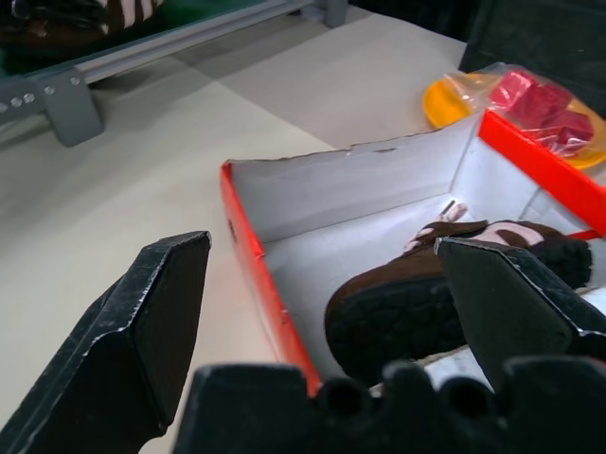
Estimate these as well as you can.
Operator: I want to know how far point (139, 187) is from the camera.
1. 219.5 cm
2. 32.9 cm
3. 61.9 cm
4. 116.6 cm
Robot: 2. 32.9 cm
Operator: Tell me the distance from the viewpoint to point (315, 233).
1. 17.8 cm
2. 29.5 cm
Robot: 2. 29.5 cm
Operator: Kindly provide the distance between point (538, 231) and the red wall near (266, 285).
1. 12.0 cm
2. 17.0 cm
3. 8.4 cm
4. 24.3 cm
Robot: 2. 17.0 cm
